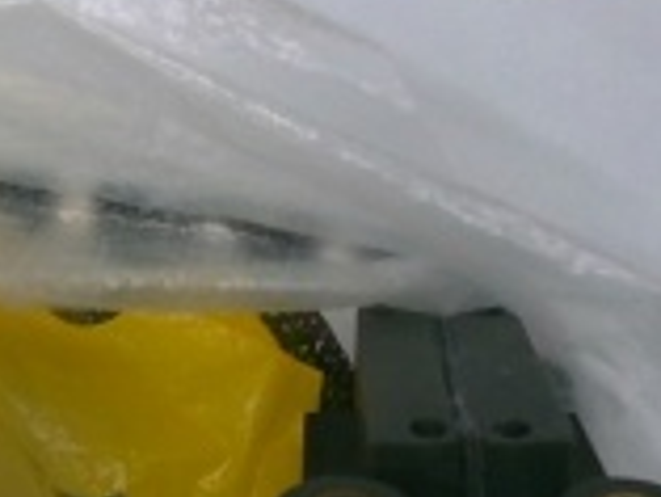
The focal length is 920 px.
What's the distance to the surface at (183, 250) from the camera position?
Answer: 4.7 in
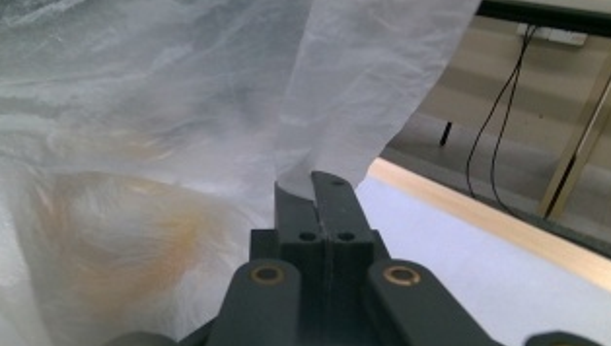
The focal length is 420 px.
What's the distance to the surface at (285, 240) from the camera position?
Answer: 3.4 in
